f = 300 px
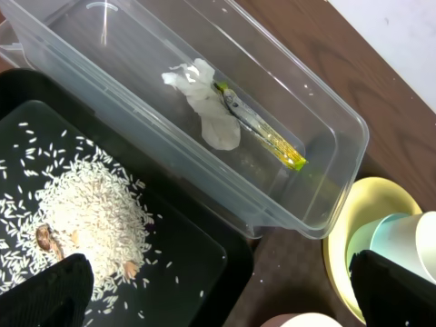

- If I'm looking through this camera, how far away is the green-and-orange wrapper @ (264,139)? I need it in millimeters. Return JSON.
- {"answer_mm": 315}
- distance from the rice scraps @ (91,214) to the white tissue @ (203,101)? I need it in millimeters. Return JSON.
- {"answer_mm": 150}
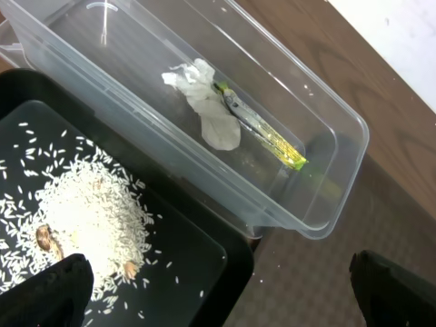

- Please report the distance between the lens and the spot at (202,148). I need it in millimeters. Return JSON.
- {"answer_mm": 215}
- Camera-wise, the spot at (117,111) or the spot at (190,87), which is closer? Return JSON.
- {"answer": "spot at (117,111)"}
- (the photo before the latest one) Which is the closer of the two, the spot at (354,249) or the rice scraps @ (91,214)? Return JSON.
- {"answer": "rice scraps @ (91,214)"}
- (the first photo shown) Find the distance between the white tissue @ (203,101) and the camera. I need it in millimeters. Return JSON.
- {"answer_mm": 298}
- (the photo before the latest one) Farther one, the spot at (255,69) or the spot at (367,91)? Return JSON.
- {"answer": "spot at (367,91)"}
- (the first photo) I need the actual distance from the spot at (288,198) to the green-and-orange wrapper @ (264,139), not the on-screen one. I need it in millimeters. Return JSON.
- {"answer_mm": 70}
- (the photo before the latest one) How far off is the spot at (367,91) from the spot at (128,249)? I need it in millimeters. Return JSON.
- {"answer_mm": 408}
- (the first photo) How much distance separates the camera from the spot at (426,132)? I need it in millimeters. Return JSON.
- {"answer_mm": 486}
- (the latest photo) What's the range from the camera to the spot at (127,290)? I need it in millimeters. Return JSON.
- {"answer_mm": 266}
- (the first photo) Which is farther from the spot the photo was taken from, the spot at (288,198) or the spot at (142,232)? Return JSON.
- {"answer": "spot at (288,198)"}
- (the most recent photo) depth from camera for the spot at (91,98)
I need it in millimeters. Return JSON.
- {"answer_mm": 243}
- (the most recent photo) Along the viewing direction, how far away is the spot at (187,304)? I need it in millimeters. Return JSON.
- {"answer_mm": 283}
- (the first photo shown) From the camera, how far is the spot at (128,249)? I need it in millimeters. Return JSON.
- {"answer_mm": 270}
